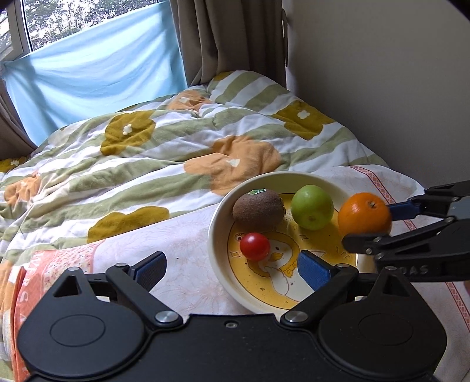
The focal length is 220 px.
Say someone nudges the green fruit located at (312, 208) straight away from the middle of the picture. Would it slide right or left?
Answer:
right
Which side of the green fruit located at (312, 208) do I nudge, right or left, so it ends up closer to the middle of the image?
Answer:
right
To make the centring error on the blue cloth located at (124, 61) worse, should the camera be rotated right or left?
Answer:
right
